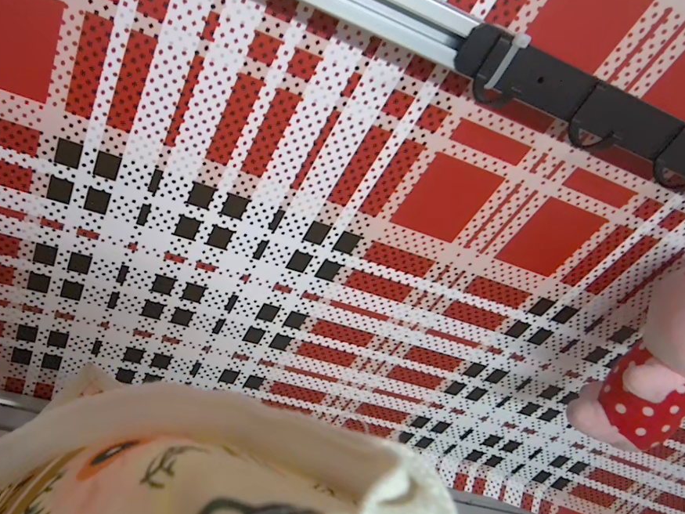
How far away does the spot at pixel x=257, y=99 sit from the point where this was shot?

Close to 0.385 m.

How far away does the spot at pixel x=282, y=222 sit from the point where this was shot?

Close to 0.461 m.

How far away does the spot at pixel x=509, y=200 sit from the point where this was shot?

Close to 0.502 m.

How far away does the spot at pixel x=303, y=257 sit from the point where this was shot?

Close to 0.492 m.

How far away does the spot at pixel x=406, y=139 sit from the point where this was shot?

Close to 0.439 m.

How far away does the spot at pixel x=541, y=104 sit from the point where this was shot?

Close to 0.397 m.

